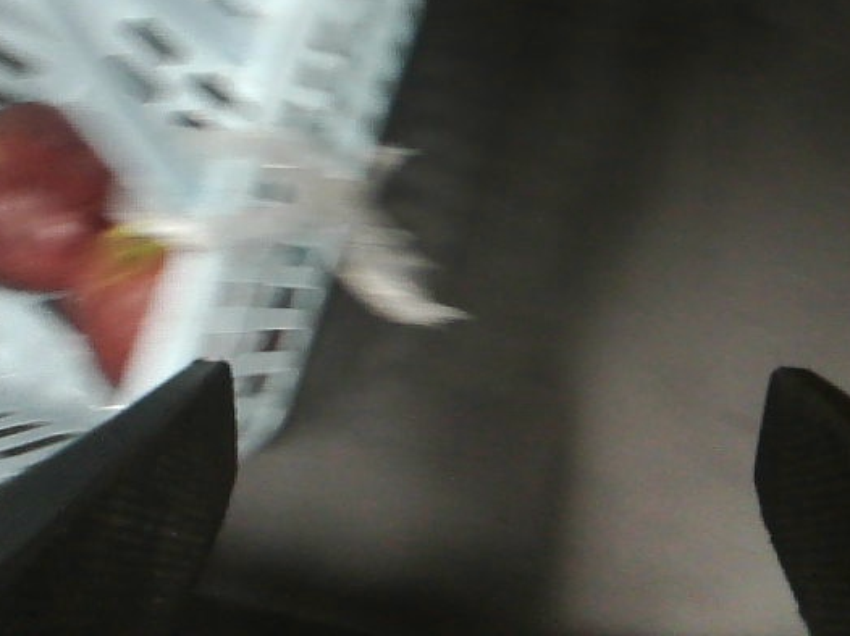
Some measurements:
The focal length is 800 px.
Test item: indicate whether the dark red apple at <115, 280> is located left or right of the gripper. Left.
How far in the gripper's pointing direction does the dark red apple at <115, 280> lie beyond the fingertips? ~16 cm.
